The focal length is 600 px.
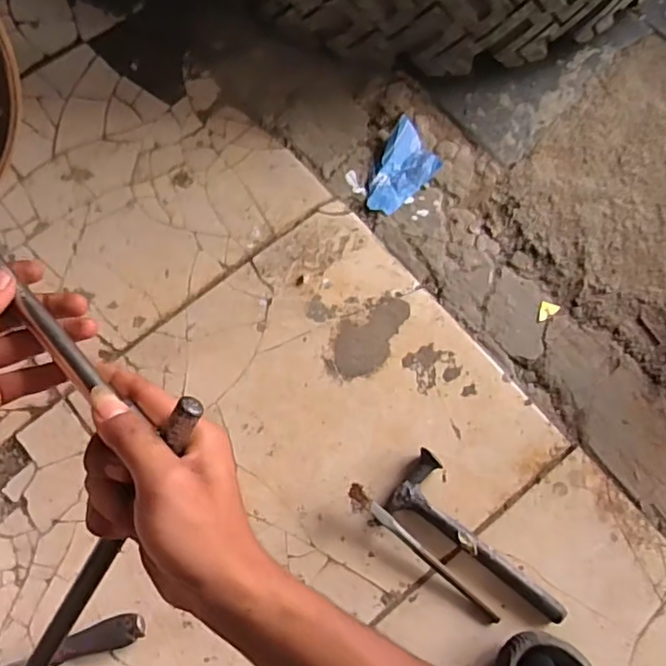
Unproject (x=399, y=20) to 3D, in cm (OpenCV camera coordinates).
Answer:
(7.3, -34.1, 71.5)

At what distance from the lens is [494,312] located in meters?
0.70

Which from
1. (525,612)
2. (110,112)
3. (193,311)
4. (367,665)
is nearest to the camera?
(367,665)

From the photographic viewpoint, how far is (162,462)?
28.6 cm

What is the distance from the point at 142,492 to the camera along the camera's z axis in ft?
0.92

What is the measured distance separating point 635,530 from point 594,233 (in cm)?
34.4

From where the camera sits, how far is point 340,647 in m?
0.29

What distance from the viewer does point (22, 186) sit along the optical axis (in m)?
0.75

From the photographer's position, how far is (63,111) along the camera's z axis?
30.96 inches

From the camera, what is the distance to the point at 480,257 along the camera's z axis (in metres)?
0.73

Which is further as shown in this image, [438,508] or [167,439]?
[438,508]

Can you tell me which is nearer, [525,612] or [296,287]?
[525,612]

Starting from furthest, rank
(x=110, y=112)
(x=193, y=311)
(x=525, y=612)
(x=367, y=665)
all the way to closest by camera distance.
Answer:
1. (x=110, y=112)
2. (x=193, y=311)
3. (x=525, y=612)
4. (x=367, y=665)

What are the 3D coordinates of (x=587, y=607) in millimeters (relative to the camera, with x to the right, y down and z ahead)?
(253, 276, 578)

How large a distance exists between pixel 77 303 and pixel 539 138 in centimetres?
62.3

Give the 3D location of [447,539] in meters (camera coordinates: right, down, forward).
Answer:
(0.117, 0.214, 0.598)

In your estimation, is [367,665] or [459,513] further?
[459,513]

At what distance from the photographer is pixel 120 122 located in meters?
0.79

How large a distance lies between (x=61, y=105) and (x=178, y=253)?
259mm

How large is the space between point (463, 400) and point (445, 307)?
0.11m

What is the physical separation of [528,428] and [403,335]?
16.9 centimetres

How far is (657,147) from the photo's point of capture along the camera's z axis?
77.7 centimetres

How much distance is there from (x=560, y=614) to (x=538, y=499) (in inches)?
4.45
